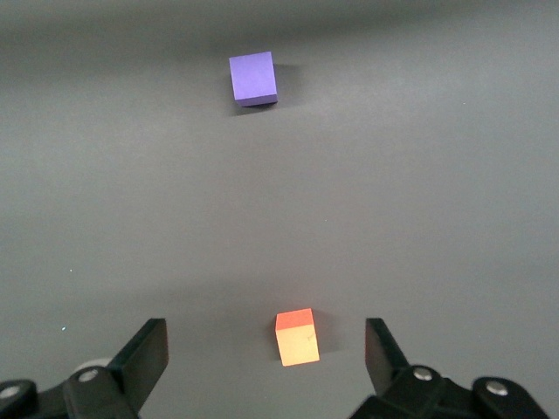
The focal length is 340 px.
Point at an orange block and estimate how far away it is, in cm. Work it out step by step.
Pixel: (295, 337)
Edge pixels: (291, 310), (300, 364)
Span in the image = √((300 - 291)² + (364 - 310)²) = 55 px
Real span ≈ 8.6 cm
Distance from the camera = focal length × real span / span in the image = 340 × 8.6 / 55 = 53.2 cm
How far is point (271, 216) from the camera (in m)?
0.570
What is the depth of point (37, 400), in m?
0.101
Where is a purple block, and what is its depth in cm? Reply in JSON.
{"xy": [253, 78], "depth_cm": 48.7}
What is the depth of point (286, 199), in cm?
56.5
